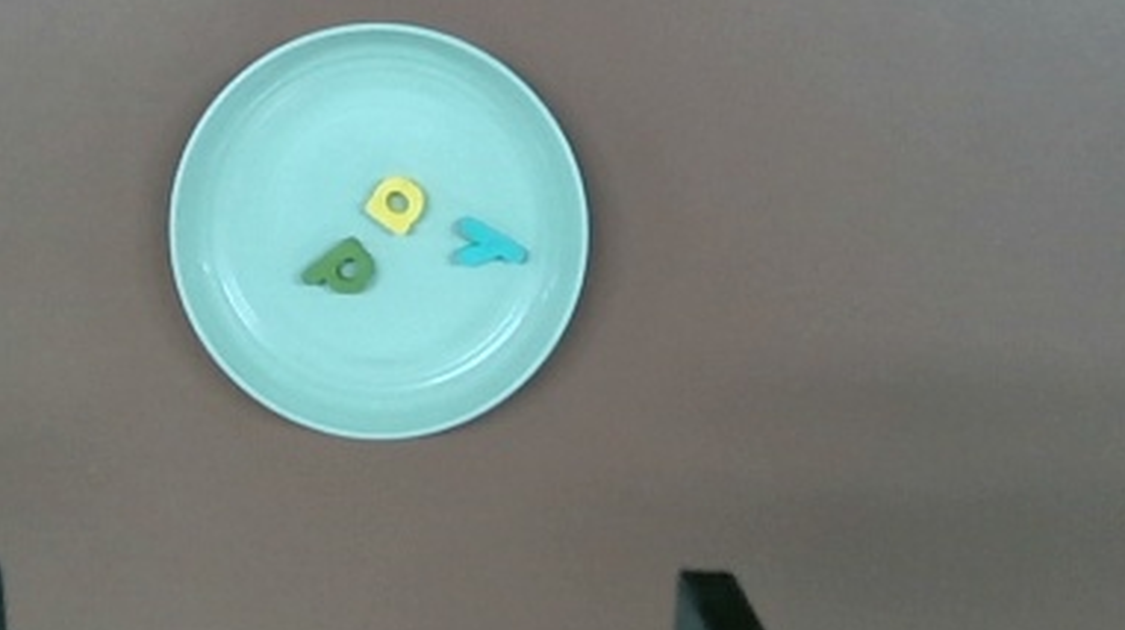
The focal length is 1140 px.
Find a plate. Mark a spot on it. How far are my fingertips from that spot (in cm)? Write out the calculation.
Where the fingertips would meet: pixel (350, 596), depth ≈ 16.4 cm
Plate: pixel (407, 340), depth ≈ 56.4 cm
Ahead = object depth - fingertip depth = 56.4 - 16.4 = 40.0 cm
Right of the fingertips ≈ 0.2 cm
Down from the fingertips ≈ 1.9 cm
Total distance = √(ahead² + right² + down²) = √(40.0² + 0.2² + 1.9²) = 40.0 cm
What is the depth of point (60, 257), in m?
0.57
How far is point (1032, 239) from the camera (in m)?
0.55
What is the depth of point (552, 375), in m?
0.57
